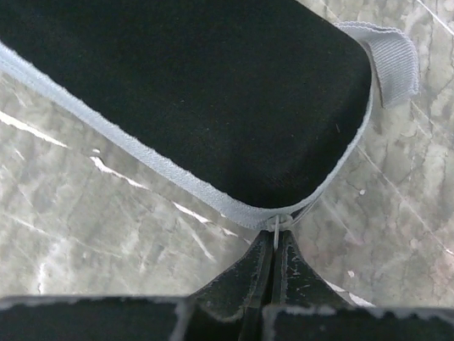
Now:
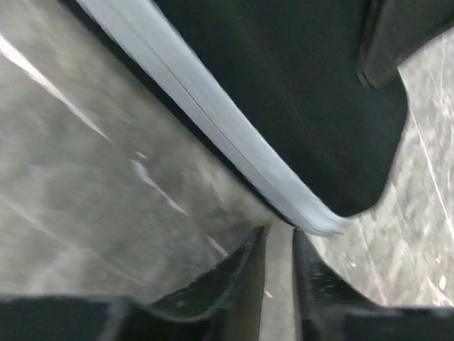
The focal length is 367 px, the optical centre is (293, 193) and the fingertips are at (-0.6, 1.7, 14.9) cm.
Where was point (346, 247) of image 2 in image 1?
[347, 174]
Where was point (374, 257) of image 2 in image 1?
[394, 176]
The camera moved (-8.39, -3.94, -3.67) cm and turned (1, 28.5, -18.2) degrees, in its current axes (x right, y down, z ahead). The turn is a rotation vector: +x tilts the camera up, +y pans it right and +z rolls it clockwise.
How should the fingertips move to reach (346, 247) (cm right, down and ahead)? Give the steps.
In image 1: (347, 174)
Lens distortion: small
Without the rotation = (347, 174) rotated by (-1, -28.5, 18.2) degrees = (164, 168)
Parallax in x = 164 - 346 = -182 px
Pixels from centre = 164 - 293 = -129 px
Depth = (focal length * move right - pixels from centre * move ahead) / parallax = (367 * (-8.39) - (-129) * (-3.67)) / (-182) = (-3079.13 - 473.43) / (-182) = -3552.56 / (-182) = 19.5 cm
Right of the camera = (x - centre x) * depth / focal length = (346 - 293) * 19.5 / 367 = 2.8 cm
Down from the camera = (y - centre y) * depth / focal length = (247 - 193) * 19.5 / 367 = 2.9 cm
From the fingertips = (right, down, depth) - fingertips = (2.8, 2.9, 19.5) - (-0.6, 1.7, 14.9) = (3.4, 1.2, 4.6) cm
Between the fingers? no
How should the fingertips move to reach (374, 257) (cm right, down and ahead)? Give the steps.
In image 1: (394, 176)
Lens distortion: small
Without the rotation = (394, 176) rotated by (-1, -28.5, 18.2) degrees = (210, 185)
Parallax in x = 210 - 374 = -164 px
Pixels from centre = 210 - 293 = -83 px
Depth = (focal length * move right - pixels from centre * move ahead) / parallax = (367 * (-8.39) - (-83) * (-3.67)) / (-164) = (-3079.13 - 304.61) / (-164) = -3383.74 / (-164) = 20.6 cm
Right of the camera = (x - centre x) * depth / focal length = (374 - 293) * 20.6 / 367 = 4.5 cm
Down from the camera = (y - centre y) * depth / focal length = (257 - 193) * 20.6 / 367 = 3.6 cm
From the fingertips = (right, down, depth) - fingertips = (4.5, 3.6, 20.6) - (-0.6, 1.7, 14.9) = (5.1, 1.9, 5.7) cm
Between the fingers? no
